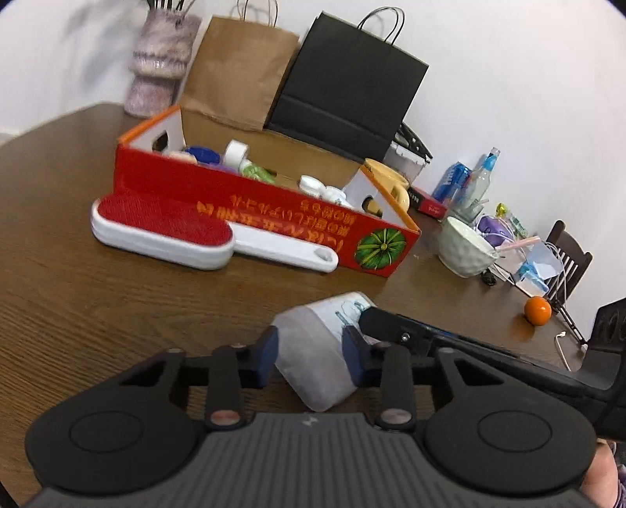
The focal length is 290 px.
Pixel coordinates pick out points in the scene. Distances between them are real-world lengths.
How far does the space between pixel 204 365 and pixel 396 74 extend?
0.615 m

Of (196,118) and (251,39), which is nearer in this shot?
(196,118)

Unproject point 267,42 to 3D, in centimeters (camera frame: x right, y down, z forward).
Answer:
(-9.1, -45.3, 47.5)

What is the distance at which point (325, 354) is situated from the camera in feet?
0.508

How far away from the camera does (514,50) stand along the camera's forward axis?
1.671 feet

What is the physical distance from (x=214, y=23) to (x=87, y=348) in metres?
0.655

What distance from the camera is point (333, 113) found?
0.538 meters

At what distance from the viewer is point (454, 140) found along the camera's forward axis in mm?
691

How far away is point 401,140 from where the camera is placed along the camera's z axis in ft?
1.941

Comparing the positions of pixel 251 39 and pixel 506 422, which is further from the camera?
pixel 251 39

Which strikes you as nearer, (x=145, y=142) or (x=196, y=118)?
(x=145, y=142)

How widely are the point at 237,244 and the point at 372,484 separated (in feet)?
0.765

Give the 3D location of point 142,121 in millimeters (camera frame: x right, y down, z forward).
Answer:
(-343, -283, 471)

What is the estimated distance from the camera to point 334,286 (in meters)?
0.295

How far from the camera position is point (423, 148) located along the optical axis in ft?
2.014

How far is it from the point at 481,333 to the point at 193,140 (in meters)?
0.520

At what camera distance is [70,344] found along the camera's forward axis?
0.130 meters

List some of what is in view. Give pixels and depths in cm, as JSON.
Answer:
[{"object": "brown wooden table", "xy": [98, 312], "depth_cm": 15.8}, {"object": "red cardboard box", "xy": [242, 196], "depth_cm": 25.4}, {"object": "white plastic-wrapped packet", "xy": [313, 356], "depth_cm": 15.5}]
